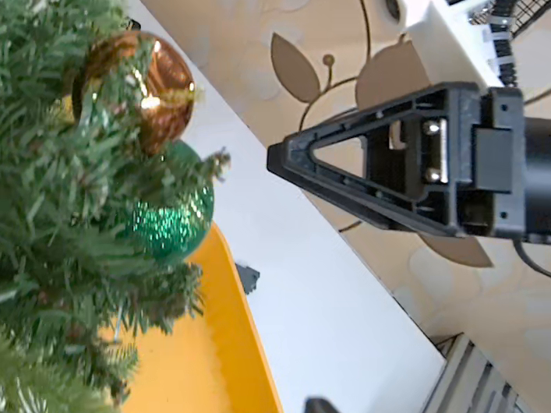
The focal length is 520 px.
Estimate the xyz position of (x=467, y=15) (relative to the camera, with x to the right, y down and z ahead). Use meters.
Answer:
(0.104, -0.104, 0.327)

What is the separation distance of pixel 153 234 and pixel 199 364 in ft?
1.210

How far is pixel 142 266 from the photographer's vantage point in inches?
7.43

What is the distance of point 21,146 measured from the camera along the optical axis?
0.131 meters

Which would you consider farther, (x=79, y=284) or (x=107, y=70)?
(x=79, y=284)

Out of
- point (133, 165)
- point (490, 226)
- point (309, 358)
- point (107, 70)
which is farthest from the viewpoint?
point (309, 358)

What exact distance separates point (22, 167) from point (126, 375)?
82mm

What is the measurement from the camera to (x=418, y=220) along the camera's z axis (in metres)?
0.291

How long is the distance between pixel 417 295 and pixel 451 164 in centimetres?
58.1

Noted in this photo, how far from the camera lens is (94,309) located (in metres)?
0.181

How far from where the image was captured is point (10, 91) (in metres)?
0.146

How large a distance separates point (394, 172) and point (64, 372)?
20.2 cm

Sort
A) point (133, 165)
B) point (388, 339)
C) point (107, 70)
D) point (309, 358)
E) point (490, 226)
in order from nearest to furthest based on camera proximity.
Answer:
point (107, 70) < point (133, 165) < point (490, 226) < point (309, 358) < point (388, 339)

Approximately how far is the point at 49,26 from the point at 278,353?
1.648ft

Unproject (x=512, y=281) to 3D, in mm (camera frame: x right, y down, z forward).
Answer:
(276, 79, 770)

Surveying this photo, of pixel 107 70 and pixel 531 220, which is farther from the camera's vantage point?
pixel 531 220

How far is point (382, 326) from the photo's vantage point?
0.733m

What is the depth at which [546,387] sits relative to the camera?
0.803m

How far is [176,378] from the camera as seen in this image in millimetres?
514

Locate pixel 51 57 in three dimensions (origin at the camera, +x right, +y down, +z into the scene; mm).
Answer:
(-71, -44, 151)

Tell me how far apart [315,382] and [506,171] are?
1.285ft

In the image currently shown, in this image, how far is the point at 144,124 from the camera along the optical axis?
6.83 inches

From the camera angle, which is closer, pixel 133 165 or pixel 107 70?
pixel 107 70
